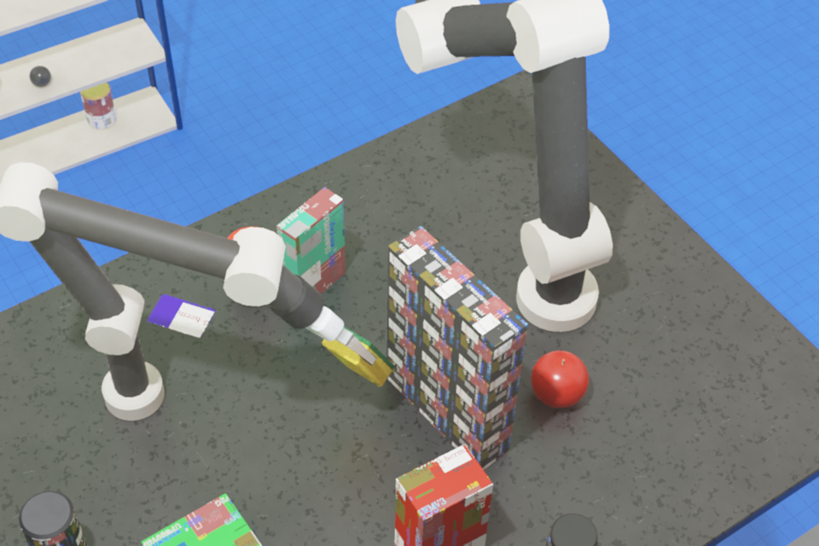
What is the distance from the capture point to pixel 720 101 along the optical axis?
3.467 metres

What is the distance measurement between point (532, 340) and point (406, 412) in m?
0.224

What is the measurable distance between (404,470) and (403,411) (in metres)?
0.095

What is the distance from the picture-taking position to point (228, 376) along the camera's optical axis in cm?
189.9

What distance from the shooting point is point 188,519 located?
173.2 centimetres

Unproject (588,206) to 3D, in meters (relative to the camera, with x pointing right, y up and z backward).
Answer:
(0.247, 0.092, -1.837)

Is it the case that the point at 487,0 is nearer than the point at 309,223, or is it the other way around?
the point at 309,223

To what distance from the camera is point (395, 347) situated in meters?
1.821

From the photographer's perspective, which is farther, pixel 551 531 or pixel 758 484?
pixel 758 484

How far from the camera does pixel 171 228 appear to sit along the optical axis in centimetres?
154.4

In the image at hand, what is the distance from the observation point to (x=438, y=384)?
5.803 ft

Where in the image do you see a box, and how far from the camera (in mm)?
(453, 346), 1671 mm

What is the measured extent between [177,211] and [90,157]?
0.931ft

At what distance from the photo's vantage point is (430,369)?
5.789 ft

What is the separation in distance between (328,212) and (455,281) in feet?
1.010

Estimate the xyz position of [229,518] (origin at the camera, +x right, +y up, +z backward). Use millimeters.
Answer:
(-234, -320, -1735)

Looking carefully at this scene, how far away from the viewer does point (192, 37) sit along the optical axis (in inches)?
141.01

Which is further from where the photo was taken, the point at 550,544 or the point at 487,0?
the point at 487,0
